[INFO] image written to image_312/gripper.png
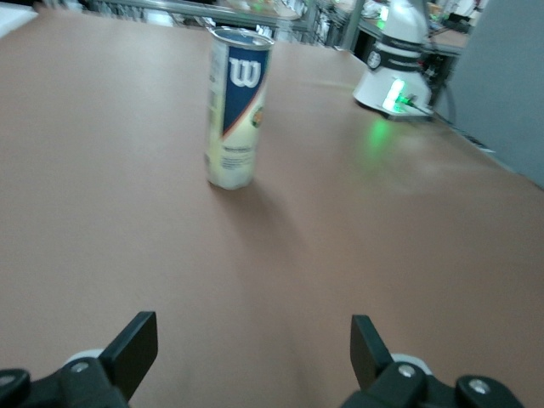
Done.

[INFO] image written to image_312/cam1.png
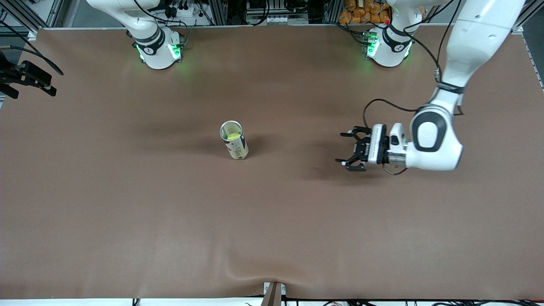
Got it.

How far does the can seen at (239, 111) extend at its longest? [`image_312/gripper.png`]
8.5 inches.

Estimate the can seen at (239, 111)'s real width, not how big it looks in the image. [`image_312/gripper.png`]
2.8 inches.

